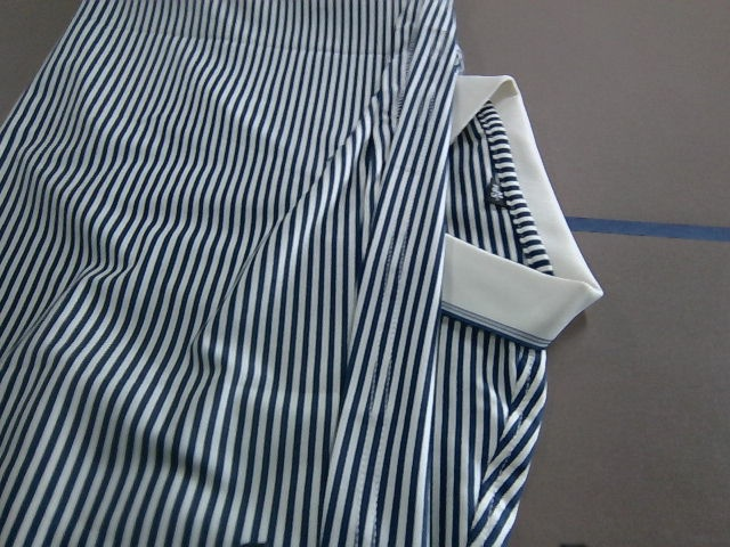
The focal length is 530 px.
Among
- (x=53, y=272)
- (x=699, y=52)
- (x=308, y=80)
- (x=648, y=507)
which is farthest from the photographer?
(x=699, y=52)

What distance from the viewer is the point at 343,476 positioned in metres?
0.219

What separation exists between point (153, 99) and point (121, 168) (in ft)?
0.196

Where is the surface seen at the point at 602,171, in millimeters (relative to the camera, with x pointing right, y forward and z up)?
(144, 322, 61)

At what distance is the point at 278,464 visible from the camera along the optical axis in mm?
227

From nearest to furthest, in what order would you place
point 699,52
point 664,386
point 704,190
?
1. point 664,386
2. point 704,190
3. point 699,52

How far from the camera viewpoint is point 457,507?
0.215 meters

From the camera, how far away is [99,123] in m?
0.331

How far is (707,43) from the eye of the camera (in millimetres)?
391

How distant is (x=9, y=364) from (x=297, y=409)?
13.9 cm

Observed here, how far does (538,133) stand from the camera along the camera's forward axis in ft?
1.118

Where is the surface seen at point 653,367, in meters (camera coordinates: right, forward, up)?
(0.138, 0.253, -0.046)

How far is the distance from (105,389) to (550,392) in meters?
0.203

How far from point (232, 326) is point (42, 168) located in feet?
0.537

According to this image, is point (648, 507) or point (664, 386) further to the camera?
point (664, 386)

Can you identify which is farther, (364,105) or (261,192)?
(364,105)

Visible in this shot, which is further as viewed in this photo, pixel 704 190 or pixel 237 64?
pixel 237 64

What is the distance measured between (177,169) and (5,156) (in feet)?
0.354

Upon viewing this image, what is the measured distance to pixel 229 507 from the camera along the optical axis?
21.4 cm

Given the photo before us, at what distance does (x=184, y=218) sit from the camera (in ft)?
0.974

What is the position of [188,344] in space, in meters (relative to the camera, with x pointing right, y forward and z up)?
(-0.085, 0.253, -0.035)

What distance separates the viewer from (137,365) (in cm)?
24.6

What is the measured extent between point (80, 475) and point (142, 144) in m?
0.195
